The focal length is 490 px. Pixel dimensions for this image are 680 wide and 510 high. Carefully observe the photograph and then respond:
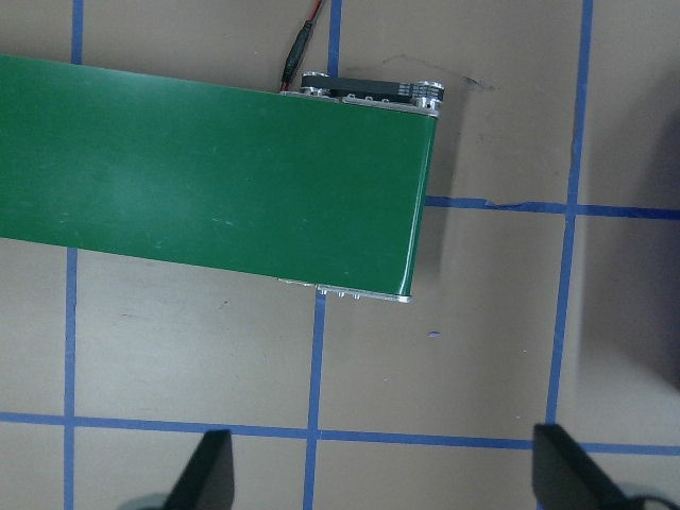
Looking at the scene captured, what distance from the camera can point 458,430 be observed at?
50.8 cm

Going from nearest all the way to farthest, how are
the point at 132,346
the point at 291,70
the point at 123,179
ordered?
1. the point at 123,179
2. the point at 291,70
3. the point at 132,346

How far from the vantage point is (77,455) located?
505 mm

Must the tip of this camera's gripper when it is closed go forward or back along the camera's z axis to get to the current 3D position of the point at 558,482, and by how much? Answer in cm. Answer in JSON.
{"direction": "back", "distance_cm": 3.2}

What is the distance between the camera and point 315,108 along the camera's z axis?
405 mm

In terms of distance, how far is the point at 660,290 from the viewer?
19.57 inches

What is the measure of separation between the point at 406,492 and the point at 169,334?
0.295 metres

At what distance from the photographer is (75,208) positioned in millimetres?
412

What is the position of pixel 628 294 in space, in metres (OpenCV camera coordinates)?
(0.286, 0.044, 0.497)

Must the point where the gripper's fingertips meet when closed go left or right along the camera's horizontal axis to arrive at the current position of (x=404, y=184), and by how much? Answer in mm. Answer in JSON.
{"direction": "right", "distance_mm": 38}

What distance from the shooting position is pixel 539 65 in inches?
18.76

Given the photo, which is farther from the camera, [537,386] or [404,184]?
[537,386]

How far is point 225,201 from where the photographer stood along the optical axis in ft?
1.353

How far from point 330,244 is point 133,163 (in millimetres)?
179

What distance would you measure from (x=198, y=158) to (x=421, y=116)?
0.189 meters

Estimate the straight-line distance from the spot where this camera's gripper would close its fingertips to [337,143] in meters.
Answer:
0.291

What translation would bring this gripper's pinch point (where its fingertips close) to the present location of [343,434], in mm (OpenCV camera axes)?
(-14, 128, 347)

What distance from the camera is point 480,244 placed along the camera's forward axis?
49.1 cm

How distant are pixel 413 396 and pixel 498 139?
0.272m

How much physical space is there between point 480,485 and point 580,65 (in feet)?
1.433

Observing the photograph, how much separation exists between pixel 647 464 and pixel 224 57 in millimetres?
599

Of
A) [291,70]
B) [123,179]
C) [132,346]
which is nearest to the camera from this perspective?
[123,179]

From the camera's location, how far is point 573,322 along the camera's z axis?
49.9 cm

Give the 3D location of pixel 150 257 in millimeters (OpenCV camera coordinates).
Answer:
(-166, 5, 414)

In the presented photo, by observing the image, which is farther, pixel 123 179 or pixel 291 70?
pixel 291 70

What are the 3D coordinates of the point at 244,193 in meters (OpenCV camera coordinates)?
(-0.085, -0.049, 0.412)
